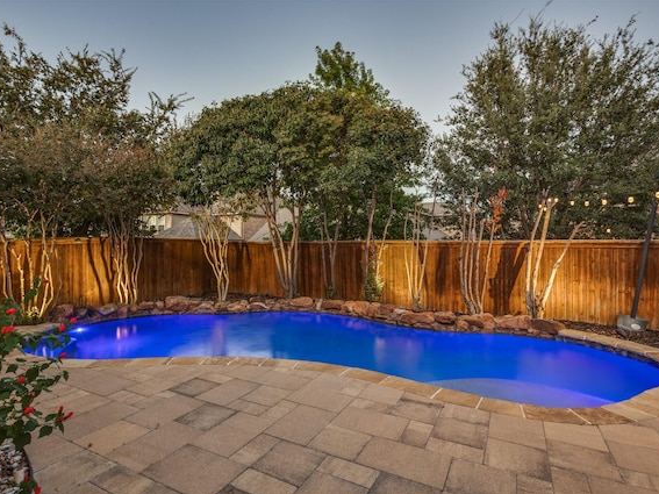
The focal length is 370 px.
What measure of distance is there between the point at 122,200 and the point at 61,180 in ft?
4.13

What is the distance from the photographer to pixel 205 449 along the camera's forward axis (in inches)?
95.5

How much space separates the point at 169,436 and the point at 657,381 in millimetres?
5285

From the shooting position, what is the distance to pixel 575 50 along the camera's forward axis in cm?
866

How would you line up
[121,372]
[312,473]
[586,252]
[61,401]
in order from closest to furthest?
1. [312,473]
2. [61,401]
3. [121,372]
4. [586,252]

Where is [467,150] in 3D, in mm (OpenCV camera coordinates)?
(3497, -2448, 9436)

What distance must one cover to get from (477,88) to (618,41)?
2937 millimetres

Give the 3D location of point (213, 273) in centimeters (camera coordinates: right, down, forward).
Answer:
(-339, 78, 1068)

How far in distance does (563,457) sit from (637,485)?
37cm

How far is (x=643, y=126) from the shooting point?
26.4 feet

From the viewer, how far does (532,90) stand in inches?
337

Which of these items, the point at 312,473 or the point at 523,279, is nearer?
the point at 312,473

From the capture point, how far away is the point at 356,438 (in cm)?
259

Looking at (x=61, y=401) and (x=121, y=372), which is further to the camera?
(x=121, y=372)

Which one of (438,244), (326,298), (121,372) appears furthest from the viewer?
(326,298)

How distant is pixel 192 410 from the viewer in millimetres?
3004

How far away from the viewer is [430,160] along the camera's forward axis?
8677 mm

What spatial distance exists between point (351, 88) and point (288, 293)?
8.22 m

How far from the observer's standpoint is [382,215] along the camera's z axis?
34.4 ft

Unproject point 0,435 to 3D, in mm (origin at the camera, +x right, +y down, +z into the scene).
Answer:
(-1204, 688, 1324)

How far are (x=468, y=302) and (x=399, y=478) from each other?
5.59 metres

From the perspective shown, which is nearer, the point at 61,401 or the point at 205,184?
the point at 61,401

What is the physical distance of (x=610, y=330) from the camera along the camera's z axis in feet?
20.0
